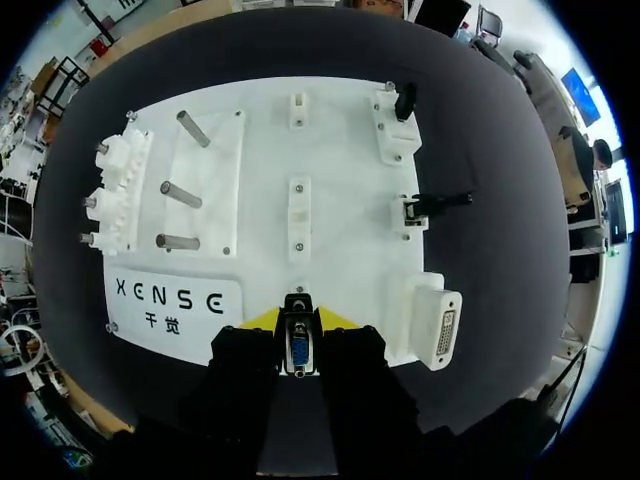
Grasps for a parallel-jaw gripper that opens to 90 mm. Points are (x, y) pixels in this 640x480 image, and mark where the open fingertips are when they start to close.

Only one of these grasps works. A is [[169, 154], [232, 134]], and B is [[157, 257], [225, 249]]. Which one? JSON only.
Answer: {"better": "A", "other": "off_balance"}

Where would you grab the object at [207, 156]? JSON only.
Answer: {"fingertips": [[144, 206], [244, 219]]}

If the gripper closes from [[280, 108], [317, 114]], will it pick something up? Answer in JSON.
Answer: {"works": true}

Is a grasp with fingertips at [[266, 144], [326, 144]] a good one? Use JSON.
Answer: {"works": false, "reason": "misses"}

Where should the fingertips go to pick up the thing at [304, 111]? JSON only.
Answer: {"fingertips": [[277, 110], [321, 112]]}

